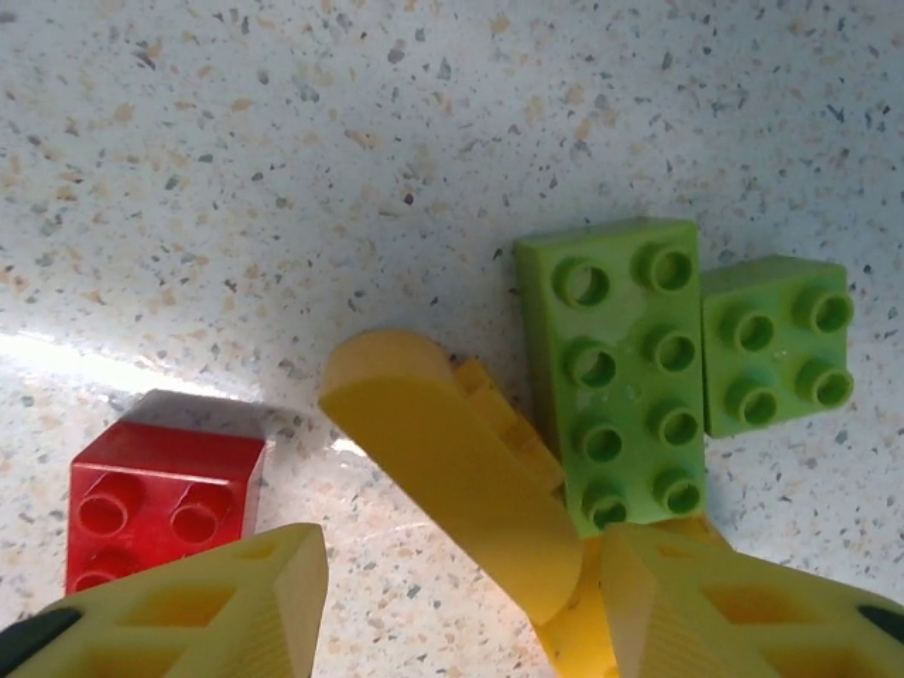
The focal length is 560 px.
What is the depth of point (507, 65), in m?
0.109
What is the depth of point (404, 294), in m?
0.119
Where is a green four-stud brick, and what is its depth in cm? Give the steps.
Position in the image: (776, 346)
Opposite edges: (776, 256), (782, 421)
Size in the image = √((782 - 776)² + (421 - 256)²) = 165 px
Real size ≈ 3.6 cm
Depth = focal length × real size / size in the image = 560 × 3.6 / 165 = 12.2 cm
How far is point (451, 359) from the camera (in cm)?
12.4
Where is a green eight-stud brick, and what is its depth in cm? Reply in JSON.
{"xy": [622, 373], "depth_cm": 10.9}
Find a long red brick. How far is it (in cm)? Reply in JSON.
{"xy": [163, 516], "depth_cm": 10.5}
